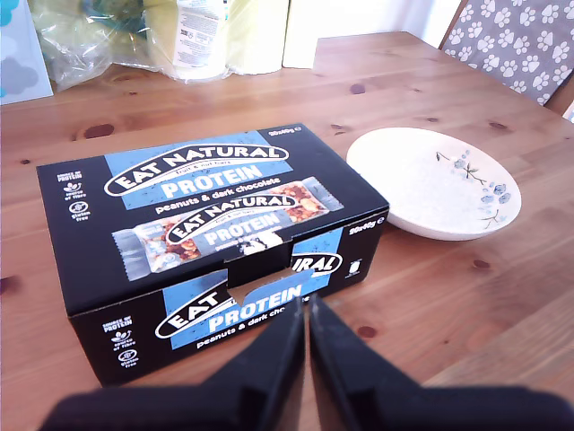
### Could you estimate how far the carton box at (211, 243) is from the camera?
263 millimeters

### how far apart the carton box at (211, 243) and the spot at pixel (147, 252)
39 millimeters

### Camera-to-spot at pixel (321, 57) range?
771 millimeters

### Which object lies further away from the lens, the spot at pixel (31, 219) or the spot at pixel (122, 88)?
the spot at pixel (122, 88)

